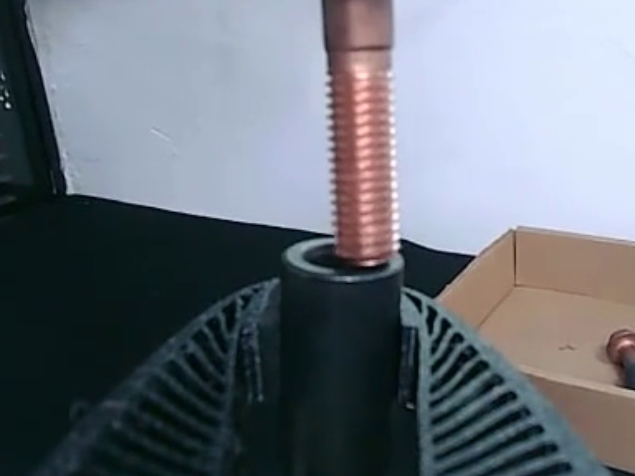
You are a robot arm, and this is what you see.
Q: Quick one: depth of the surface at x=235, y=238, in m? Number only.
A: 0.625
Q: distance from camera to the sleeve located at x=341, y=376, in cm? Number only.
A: 11.5
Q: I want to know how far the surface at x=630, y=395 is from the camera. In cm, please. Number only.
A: 30.4
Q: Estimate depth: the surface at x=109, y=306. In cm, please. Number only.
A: 53.9
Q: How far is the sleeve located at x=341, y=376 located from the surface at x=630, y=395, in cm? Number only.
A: 23.2
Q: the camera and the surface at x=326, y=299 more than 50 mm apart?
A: yes
